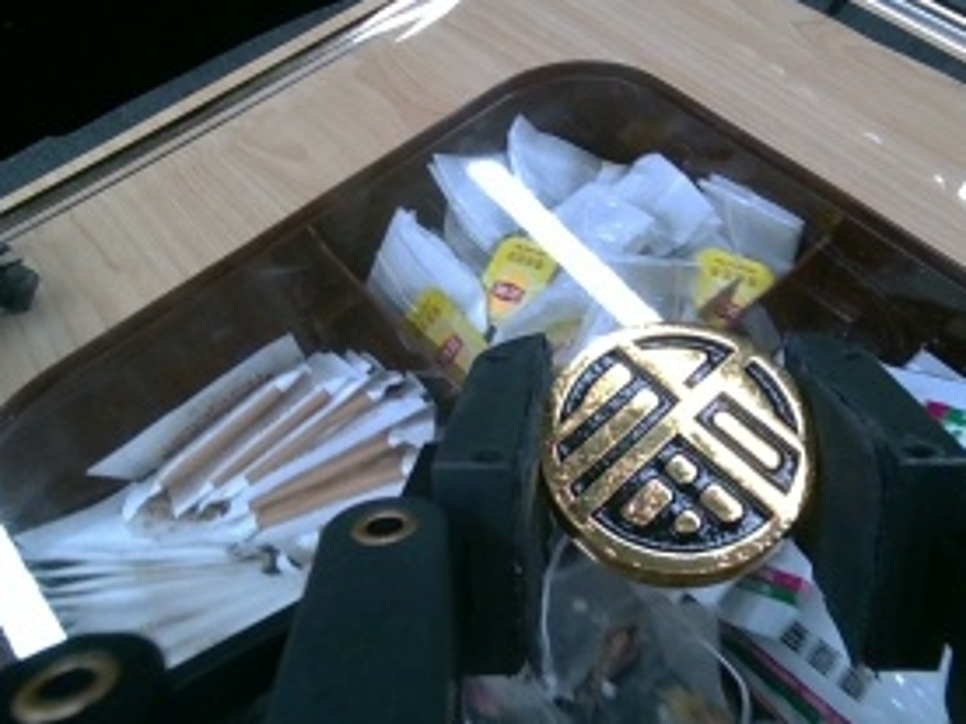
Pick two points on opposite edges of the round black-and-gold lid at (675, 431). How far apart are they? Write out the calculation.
Physical span ≈ 3.2 cm
Opposite edges: (675, 327), (675, 585)
Apparent span = 585 − 327 = 258 px
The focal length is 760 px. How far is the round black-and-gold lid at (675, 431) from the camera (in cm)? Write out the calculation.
Depth = focal length × physical span / apparent span = 760 × 3.2 / 258 = 9.4 cm
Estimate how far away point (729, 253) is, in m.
0.257
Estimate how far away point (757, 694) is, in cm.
17.1
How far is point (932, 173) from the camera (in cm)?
32.6
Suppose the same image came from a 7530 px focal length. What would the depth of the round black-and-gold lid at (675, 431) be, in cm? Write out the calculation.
Depth = focal length × physical span / apparent span = 7530 × 3.2 / 258 = 93.4 cm
